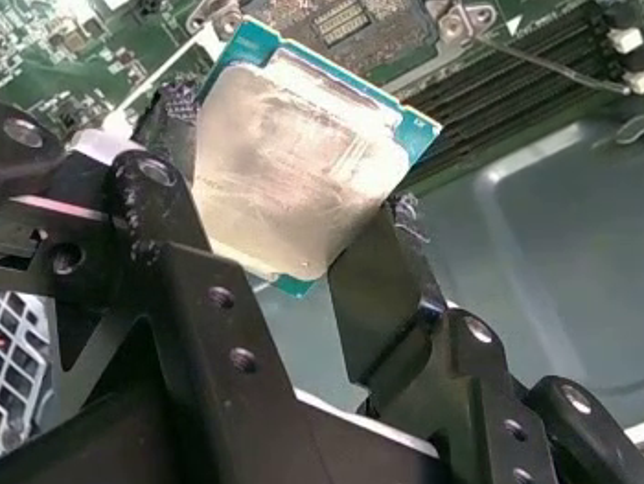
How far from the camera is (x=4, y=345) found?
331mm

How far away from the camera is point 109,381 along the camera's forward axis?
93 mm

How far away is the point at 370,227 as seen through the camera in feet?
0.501

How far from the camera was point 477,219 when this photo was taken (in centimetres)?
30.9

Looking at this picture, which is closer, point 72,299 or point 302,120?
point 72,299

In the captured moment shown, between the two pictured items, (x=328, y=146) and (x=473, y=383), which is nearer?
(x=473, y=383)

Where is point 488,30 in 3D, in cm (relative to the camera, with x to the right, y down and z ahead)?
(6.3, -8.2, 28.9)

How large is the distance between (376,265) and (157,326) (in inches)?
2.69

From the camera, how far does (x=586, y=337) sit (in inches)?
9.63

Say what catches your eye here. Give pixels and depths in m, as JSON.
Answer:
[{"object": "cpu", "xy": [306, 164], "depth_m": 0.144}]

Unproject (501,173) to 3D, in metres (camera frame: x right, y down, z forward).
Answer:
(0.076, -0.029, 0.323)

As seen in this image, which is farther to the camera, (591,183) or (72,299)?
(591,183)

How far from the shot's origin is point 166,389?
78 mm

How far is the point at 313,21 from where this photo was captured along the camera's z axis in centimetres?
27.8

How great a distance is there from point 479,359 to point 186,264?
5.0 centimetres

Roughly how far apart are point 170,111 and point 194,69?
162 mm

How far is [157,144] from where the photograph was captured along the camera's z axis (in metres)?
0.133

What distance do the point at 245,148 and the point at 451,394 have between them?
0.062 meters
